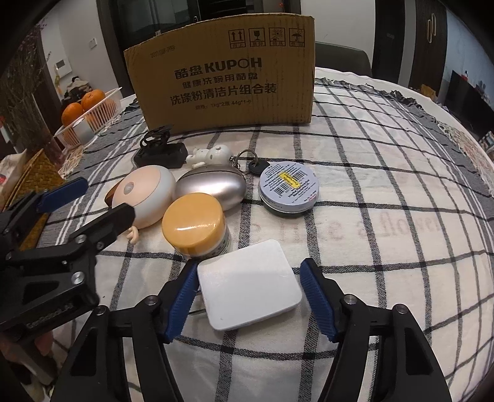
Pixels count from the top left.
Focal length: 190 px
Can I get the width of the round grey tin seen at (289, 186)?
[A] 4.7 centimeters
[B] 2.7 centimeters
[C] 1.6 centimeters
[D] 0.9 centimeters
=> A
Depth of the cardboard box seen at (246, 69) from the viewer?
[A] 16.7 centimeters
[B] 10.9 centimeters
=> A
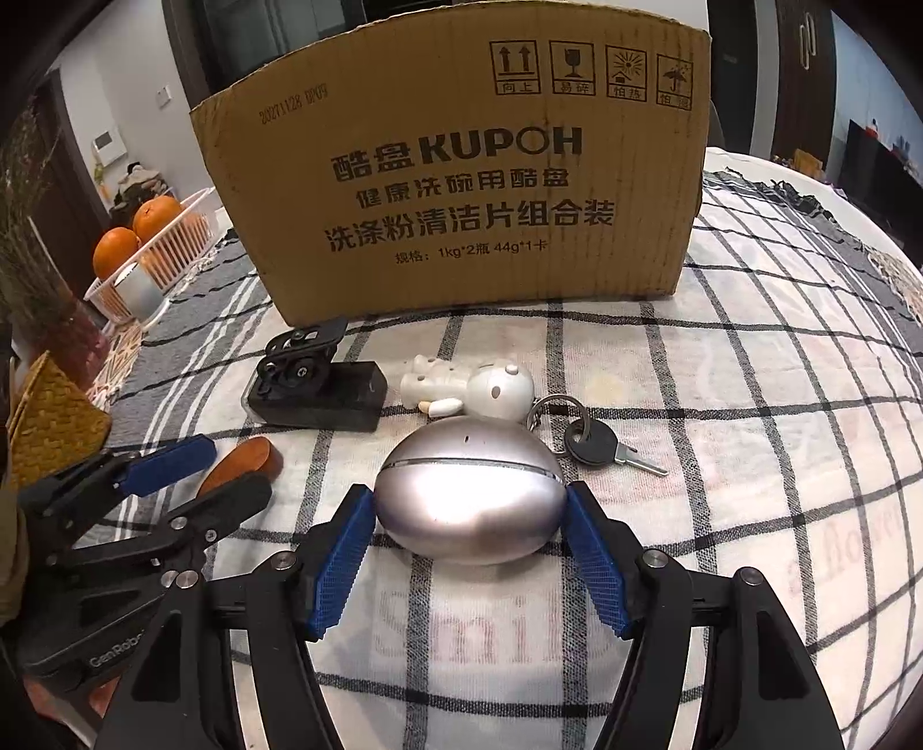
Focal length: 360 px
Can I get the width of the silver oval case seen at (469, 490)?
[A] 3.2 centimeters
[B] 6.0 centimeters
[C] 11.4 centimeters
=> B
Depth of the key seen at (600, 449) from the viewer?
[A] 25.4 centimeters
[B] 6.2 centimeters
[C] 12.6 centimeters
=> C
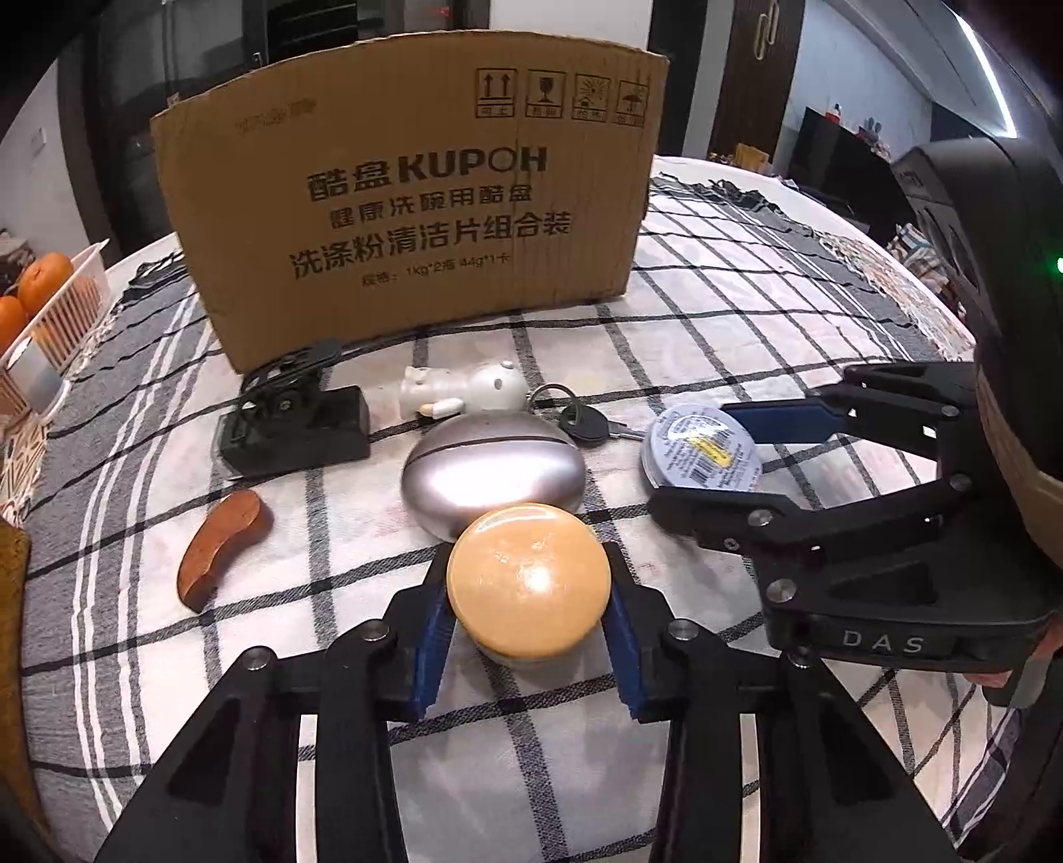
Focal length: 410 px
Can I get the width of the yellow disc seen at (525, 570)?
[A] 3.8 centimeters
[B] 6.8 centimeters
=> A
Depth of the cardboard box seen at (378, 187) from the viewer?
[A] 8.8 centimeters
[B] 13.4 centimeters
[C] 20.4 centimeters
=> B
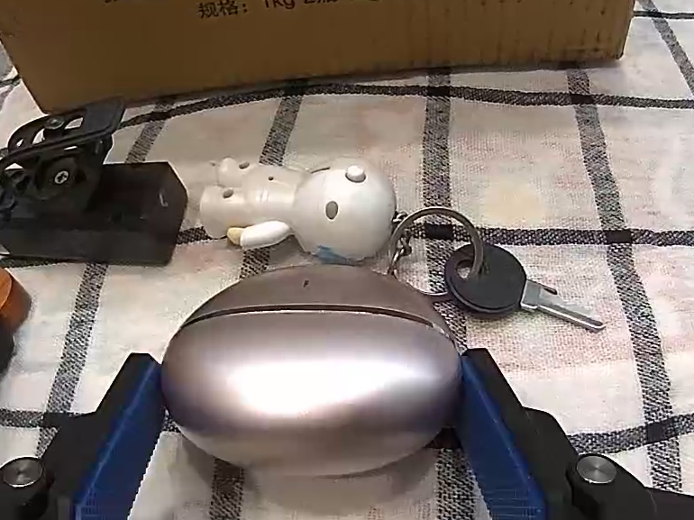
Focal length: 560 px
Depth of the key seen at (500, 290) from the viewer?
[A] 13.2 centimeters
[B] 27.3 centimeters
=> A
